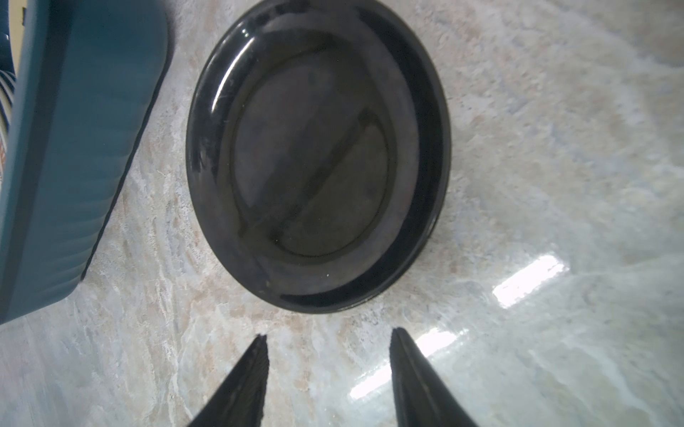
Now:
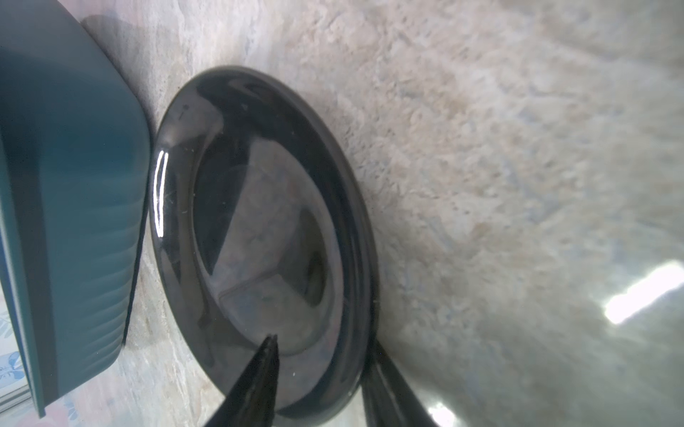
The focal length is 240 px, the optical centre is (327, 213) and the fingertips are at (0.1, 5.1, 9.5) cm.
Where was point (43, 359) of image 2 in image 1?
[12, 251]
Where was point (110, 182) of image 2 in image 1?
[129, 73]
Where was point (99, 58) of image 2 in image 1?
out of view
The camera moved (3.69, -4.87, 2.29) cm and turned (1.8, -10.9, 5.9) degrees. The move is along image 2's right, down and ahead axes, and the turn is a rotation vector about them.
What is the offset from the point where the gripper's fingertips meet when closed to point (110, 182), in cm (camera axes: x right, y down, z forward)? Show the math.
Same point in image 1: (129, 73)
Lens distortion: small
Without the rotation = (129, 73) rotated by (-1.8, 10.9, -5.9) degrees = (188, 115)
Parallax in x = 188 - 110 = 78 px
Pixels from centre = 188 - 327 = -139 px
Depth = (focal length · move right - pixels from centre · move ahead) / parallax = (240 · 3.69 - (-139) · 2.29) / 78 = (885.6 - (-318.31)) / 78 = 1203.91 / 78 = 15.4 cm
Right of the camera = (x - centre x) · depth / focal length = (110 - 327) · 15.4 / 240 = -13.9 cm
Down from the camera = (y - centre y) · depth / focal length = (182 - 213) · 15.4 / 240 = -2.0 cm
From the fingertips = (right, down, depth) - fingertips = (-13.9, -2.0, 15.4) - (0.1, 5.1, 9.5) = (-14.0, -7.1, 5.9) cm
Between the fingers? no
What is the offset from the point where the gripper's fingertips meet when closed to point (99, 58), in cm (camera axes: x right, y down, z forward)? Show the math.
Same point in image 1: out of view, so can't triangulate
Depth ≈ 16.6 cm
Right of the camera ≈ -15.8 cm
Down from the camera ≈ -10.1 cm
From the fingertips = (right, down, depth) - fingertips = (-15.8, -10.1, 16.6) - (0.1, 5.1, 9.5) = (-15.9, -15.2, 7.1) cm
Between the fingers? no
